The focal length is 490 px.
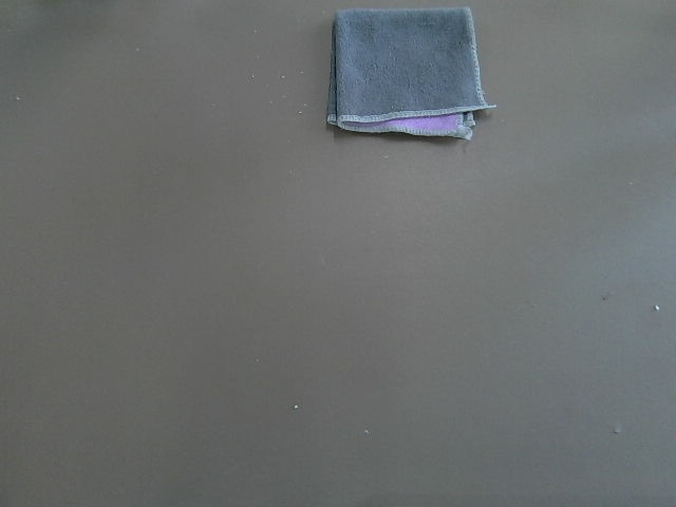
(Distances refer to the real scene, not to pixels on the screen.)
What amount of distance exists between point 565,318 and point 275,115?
0.285 meters

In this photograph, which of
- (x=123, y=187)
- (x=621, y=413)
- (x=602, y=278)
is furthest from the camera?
(x=123, y=187)

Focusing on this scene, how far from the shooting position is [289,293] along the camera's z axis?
371 millimetres

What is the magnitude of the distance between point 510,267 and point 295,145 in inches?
7.90

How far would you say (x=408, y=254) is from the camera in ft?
1.247

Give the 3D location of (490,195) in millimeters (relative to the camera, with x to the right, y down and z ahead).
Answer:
(122, -45, 395)

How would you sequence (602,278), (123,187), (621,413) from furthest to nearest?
(123,187) > (602,278) > (621,413)

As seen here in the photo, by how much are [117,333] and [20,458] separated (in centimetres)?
10.4

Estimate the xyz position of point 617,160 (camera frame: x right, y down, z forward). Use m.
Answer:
(0.230, -0.076, 0.403)

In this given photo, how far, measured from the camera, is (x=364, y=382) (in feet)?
1.147

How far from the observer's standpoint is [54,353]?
359 millimetres

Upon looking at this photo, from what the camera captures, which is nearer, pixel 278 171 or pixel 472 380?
pixel 472 380

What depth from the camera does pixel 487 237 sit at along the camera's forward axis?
1.259 ft

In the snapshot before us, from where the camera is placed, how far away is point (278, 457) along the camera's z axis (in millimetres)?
335

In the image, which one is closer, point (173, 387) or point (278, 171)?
point (173, 387)

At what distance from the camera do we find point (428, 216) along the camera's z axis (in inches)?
15.35

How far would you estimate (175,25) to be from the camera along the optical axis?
1.492ft

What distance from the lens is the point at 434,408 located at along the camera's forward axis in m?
0.344

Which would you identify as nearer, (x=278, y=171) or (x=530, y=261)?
(x=530, y=261)

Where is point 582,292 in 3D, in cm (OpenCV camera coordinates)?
(18.4, 3.0, 36.9)

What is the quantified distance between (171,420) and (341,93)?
28.8 centimetres

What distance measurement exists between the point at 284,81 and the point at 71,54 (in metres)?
0.200

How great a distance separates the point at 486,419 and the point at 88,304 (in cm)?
30.4
